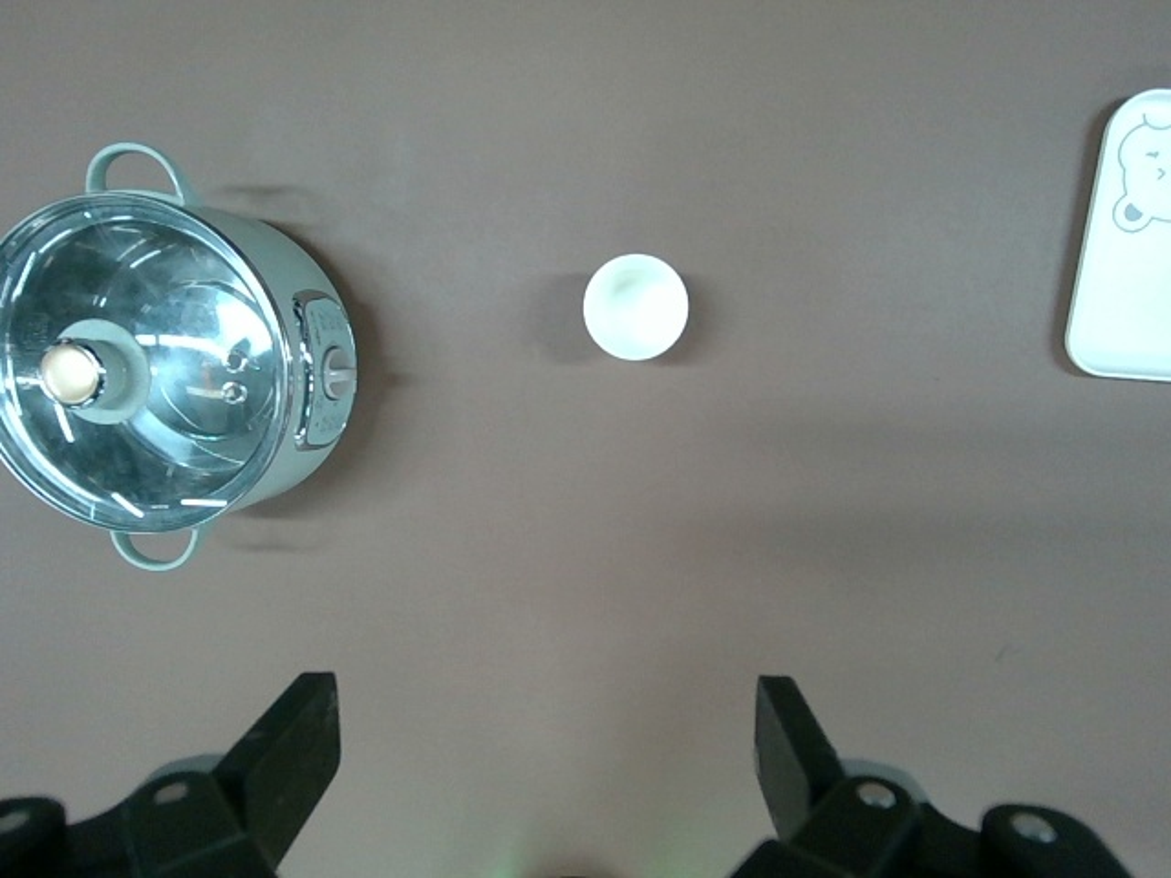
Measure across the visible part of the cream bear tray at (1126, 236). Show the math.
True size ≈ 21.1 cm
Edges: (1117, 108), (1117, 377)
Apparent size = 377 - 108 = 269 px
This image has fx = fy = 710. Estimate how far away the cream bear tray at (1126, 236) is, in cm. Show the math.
Distance from the camera = focal length * true size / apparent size = 710 * 21.1 / 269 = 55.7 cm
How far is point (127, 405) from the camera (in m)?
0.472
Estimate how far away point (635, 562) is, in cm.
64.2
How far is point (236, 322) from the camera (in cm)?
55.6
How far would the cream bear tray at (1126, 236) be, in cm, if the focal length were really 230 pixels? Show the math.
Distance from the camera = focal length * true size / apparent size = 230 * 21.1 / 269 = 18.0 cm
